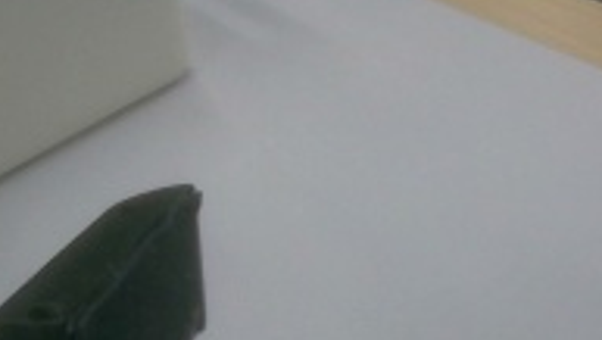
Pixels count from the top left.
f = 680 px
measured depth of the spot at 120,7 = 0.326 m
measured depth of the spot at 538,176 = 0.288 m
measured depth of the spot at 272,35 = 0.399 m
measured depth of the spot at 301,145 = 0.323 m
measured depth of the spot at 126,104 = 0.355 m
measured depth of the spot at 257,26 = 0.409 m
